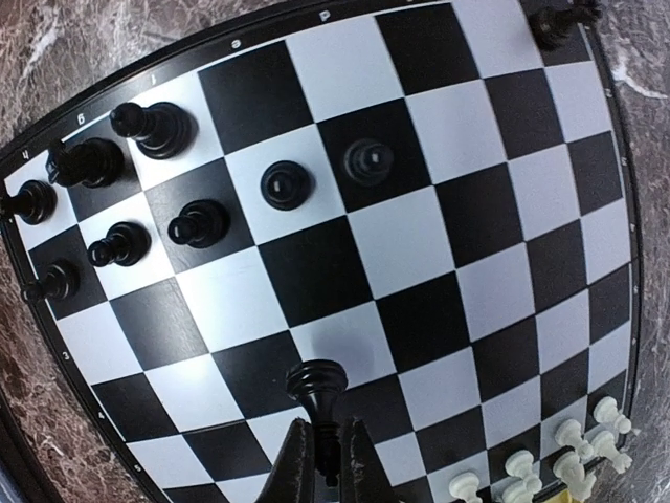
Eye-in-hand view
1. Please tell me the depth of pixel (361, 119) as seen from the camera. No need to be exact. Tell me briefly.
Its depth is about 0.11 meters.
2. Looking at this photo, what's the depth of pixel (274, 303)? No need to be exact. Tell me briefly.
Close to 0.12 meters.
3. What distance is pixel (525, 294) from the camera at? No need to be exact. Tell me briefly.
I'd estimate 0.13 meters.
4. camera to pixel (586, 308) distance pls
No need to be exact. Tell me briefly.
0.13 meters or so.
